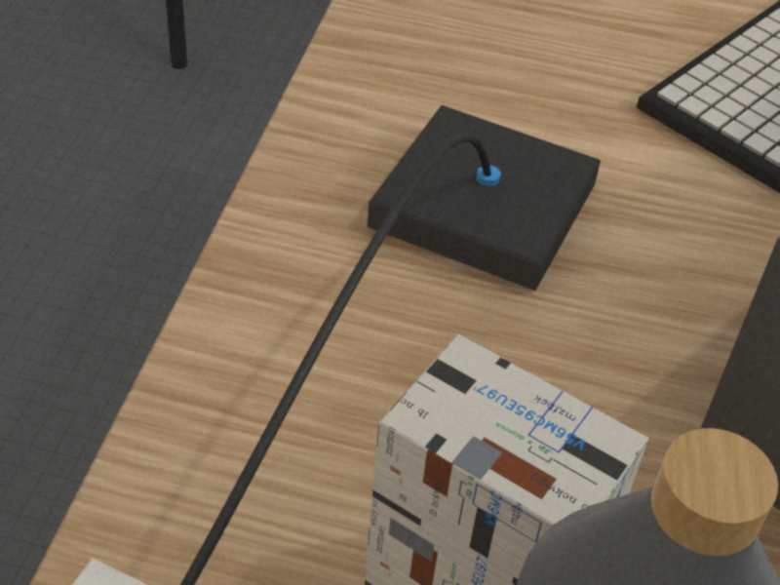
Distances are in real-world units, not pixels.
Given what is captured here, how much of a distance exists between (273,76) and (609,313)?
4.568 ft

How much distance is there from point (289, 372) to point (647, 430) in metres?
0.215

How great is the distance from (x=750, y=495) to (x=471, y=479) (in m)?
0.198

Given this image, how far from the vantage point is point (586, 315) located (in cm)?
78.5

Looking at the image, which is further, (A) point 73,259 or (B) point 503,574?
(A) point 73,259

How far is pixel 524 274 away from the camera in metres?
0.789

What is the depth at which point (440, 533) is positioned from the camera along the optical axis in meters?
0.549

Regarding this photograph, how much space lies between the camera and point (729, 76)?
0.940 m

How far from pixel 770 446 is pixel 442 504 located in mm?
231

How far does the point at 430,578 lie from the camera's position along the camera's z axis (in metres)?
0.578

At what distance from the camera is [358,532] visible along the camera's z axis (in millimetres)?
666

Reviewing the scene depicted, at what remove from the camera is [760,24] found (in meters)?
0.990

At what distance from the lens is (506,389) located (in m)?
0.539

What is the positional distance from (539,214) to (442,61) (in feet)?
0.679

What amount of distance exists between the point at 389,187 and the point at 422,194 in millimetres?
23

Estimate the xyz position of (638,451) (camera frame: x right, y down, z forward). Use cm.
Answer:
(10.5, 6.7, 52.1)

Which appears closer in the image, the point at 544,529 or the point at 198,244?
the point at 544,529

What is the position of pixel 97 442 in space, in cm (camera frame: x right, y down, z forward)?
(-36.9, 18.9, 155.5)

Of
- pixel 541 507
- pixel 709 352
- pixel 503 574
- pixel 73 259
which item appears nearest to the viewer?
pixel 541 507

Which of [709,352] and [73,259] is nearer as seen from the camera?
[709,352]

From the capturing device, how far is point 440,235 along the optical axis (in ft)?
2.624

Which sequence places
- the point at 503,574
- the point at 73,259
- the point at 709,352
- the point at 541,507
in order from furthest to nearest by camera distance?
the point at 73,259 → the point at 709,352 → the point at 503,574 → the point at 541,507

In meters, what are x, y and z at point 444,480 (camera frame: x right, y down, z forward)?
(0.023, 0.079, 0.520)
